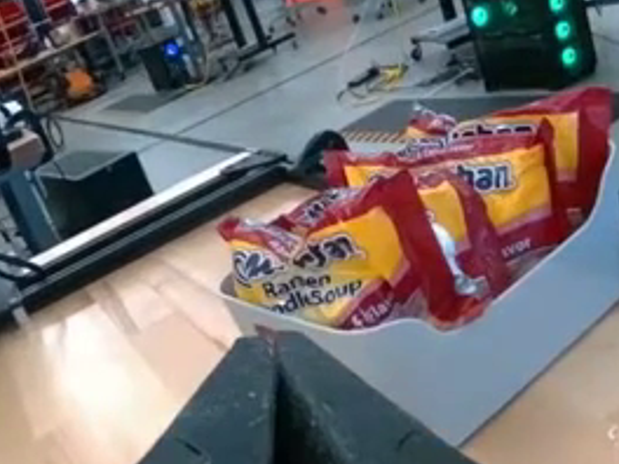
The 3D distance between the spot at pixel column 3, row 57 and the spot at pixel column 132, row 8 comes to 1.0 meters.
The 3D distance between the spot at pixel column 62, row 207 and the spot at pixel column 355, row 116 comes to 1.7 meters.
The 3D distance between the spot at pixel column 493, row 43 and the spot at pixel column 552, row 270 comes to 3.5 meters.
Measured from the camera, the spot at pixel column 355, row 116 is 3.8 meters away.
